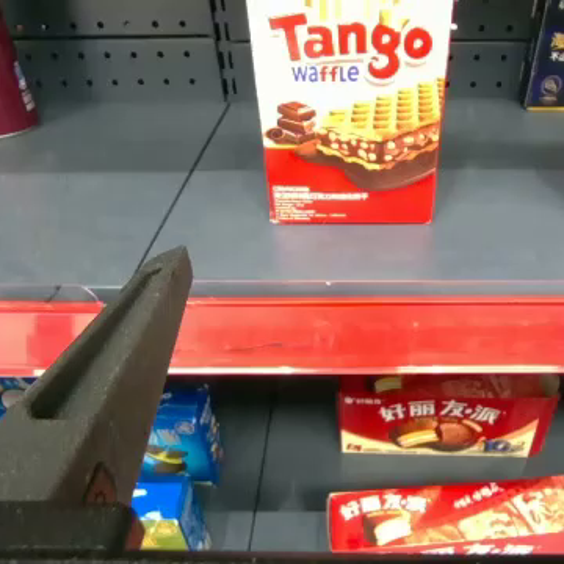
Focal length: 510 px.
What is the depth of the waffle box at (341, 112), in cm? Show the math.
Real size ≈ 10.4 cm
Edge pixels: (260, 112), (441, 112)
Apparent size = 441 − 260 = 181 px
Distance = focal length × real size ÷ apparent size = 510 × 10.4 ÷ 181 = 29.3 cm
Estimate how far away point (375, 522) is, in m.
0.49
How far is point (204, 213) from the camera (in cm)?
34.3
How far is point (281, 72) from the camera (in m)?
0.28
